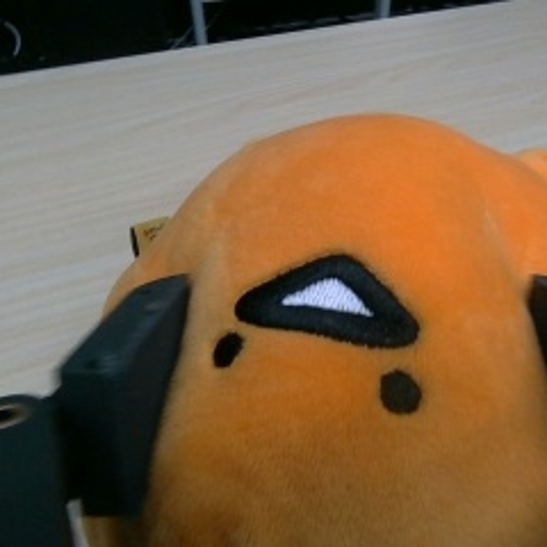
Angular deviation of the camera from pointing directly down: 45 degrees
